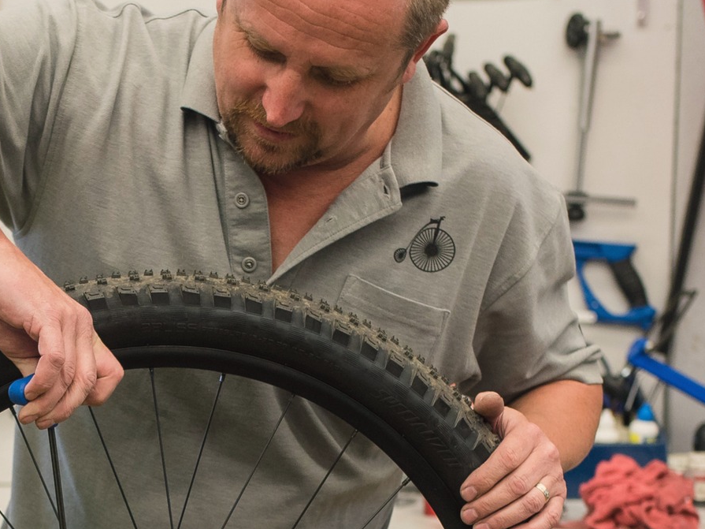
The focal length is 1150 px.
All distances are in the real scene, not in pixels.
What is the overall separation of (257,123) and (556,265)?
35 centimetres

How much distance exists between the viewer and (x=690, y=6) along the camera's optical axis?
8.55ft

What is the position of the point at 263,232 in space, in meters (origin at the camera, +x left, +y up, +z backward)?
(0.07, 0.03, -0.97)

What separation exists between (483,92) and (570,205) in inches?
13.8

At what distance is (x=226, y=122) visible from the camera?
0.95 metres

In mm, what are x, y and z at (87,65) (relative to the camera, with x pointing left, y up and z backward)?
(225, 170, -977)

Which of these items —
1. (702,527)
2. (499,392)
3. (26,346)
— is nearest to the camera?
(26,346)

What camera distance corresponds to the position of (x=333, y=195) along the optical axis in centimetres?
101

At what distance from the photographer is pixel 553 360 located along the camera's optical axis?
1.09 metres

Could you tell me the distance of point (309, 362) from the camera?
0.76 meters

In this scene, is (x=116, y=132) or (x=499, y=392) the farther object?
(x=499, y=392)

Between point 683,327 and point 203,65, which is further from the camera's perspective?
point 683,327

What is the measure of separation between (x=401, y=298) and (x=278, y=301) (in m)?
0.28

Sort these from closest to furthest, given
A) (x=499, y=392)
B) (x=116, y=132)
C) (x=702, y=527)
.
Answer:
(x=116, y=132), (x=499, y=392), (x=702, y=527)

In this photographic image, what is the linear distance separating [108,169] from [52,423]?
1.17 ft

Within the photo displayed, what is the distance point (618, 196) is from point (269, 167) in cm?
184

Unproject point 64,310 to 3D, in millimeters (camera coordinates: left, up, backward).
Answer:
(163, -26, -648)

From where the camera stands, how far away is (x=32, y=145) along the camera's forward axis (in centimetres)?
97

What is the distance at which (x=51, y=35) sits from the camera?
961 millimetres

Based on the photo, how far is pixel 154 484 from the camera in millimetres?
979

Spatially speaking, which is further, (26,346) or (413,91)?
(413,91)

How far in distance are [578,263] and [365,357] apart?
1961 mm

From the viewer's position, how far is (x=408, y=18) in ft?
2.91
